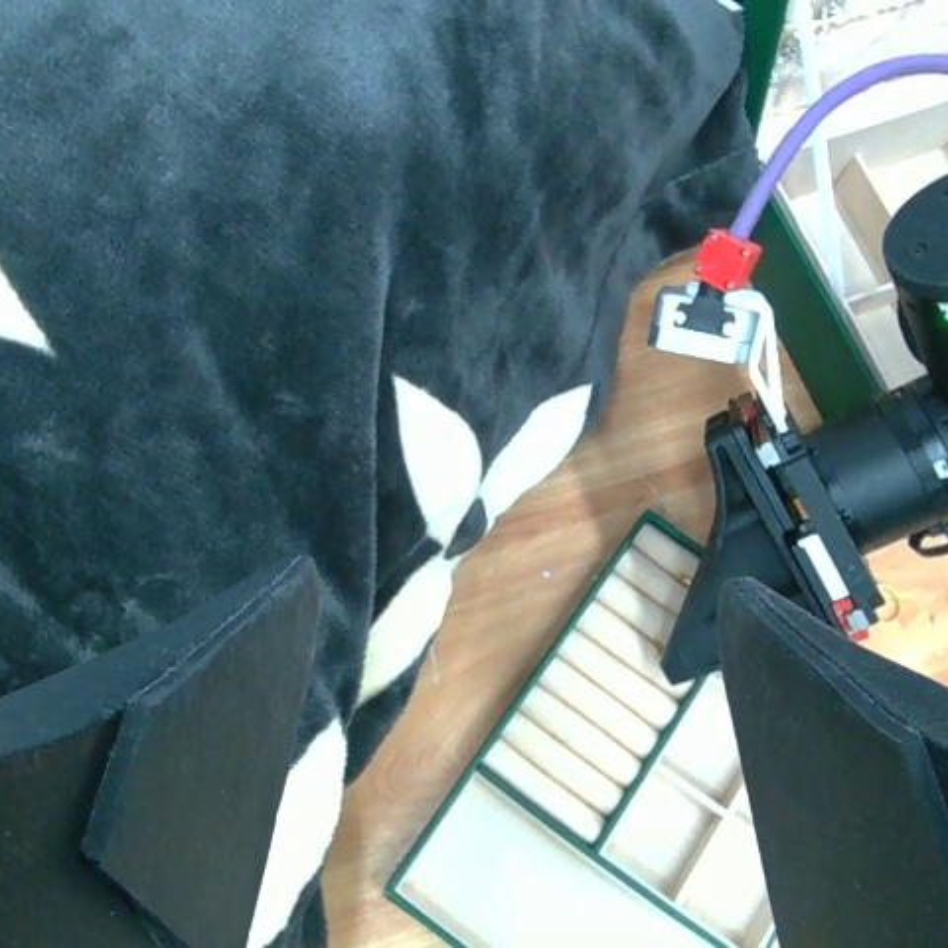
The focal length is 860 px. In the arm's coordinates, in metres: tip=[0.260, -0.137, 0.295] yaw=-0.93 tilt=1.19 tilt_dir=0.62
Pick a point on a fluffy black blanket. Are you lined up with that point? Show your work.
Fluffy black blanket: at (153, 277)
Where the gripper would land if it went straight down: (490, 701)
Offset right in the image ≈ -0.105 m
Offset up in the image ≈ 0.103 m
Image right, in the arm's axes = (cos(yaw), sin(yaw)) = (cos(-0.93), sin(-0.93)) = (0.598, -0.802)
Image up, in the arm's axes = (-sin(yaw), cos(yaw)) = (0.802, 0.598)
Move = offset right · image right + offset up · image up = -0.105 · (0.598, -0.802) + 0.103 · (0.802, 0.598) = (0.020, 0.146) m
Goal = tip + move = (0.260, -0.137) + (0.020, 0.146) = (0.280, 0.009) m
Distance to move = √(0.020² + 0.146²) = 0.147 m
Lined up (within 0.02 m)? 0.147 ≥ 0.02, so no
